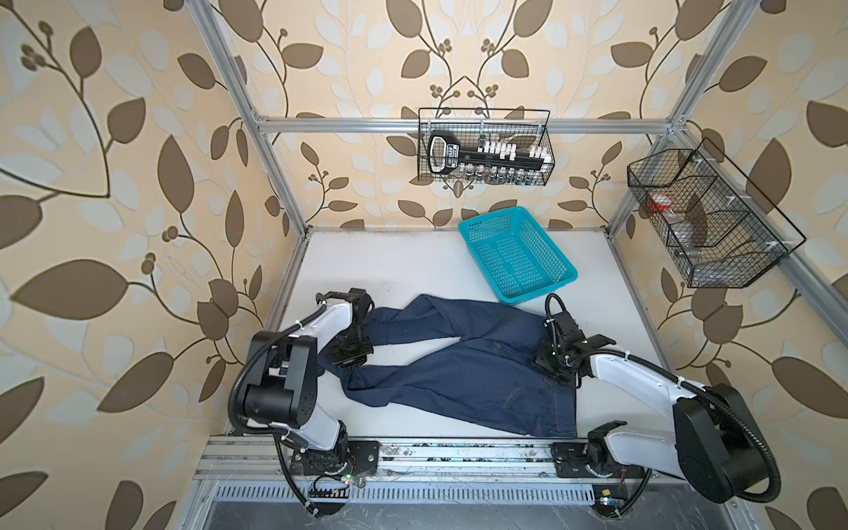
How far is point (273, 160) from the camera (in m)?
1.02
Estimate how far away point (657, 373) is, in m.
0.52
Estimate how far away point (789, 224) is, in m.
0.61
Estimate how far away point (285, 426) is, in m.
0.47
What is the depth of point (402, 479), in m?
0.73
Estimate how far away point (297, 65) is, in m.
0.84
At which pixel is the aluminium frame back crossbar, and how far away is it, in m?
(263, 126), 0.931 m
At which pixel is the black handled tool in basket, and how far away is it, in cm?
(444, 147), 84.2 cm
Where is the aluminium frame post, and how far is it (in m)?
(204, 12), 0.724 m
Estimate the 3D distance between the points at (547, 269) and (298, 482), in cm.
89.5
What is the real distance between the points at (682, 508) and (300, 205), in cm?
135.1
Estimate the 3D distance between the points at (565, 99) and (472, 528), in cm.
106.2
